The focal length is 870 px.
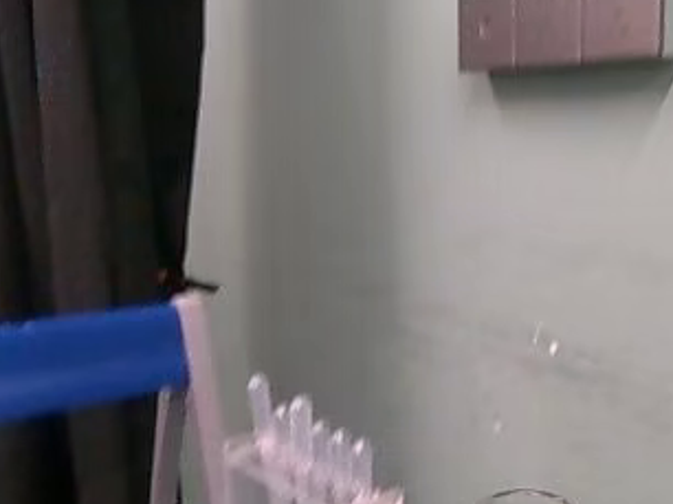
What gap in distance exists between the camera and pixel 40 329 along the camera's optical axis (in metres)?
0.691

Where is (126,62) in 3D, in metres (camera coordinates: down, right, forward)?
(-0.213, -0.233, 1.039)

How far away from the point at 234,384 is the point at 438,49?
2.466 ft

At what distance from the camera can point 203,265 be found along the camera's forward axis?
159.0cm

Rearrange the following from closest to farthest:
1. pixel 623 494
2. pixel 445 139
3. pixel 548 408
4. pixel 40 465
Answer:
1. pixel 623 494
2. pixel 548 408
3. pixel 445 139
4. pixel 40 465

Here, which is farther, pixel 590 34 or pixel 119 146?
pixel 119 146

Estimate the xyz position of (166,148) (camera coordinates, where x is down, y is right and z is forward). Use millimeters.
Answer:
(-145, -236, 1286)

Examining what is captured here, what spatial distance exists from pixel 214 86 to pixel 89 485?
70.5 cm

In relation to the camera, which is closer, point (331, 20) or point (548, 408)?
point (548, 408)

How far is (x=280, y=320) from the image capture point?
54.13 inches

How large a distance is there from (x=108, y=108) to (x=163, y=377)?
0.398 metres

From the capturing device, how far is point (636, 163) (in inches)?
30.77

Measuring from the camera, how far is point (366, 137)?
1.139 m

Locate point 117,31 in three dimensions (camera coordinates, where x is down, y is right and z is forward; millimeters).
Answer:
(-245, -240, 1029)

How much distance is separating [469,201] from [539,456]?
297mm

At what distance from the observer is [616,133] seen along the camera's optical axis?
799 mm

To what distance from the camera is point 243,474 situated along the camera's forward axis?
66.3cm

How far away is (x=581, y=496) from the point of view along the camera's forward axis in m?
0.867

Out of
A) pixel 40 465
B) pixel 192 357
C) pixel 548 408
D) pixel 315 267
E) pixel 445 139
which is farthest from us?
pixel 315 267

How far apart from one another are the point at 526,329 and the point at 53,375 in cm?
47.7

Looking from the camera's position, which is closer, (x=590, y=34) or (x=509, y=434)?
(x=590, y=34)

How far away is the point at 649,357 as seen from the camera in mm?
784

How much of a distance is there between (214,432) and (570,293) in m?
0.376
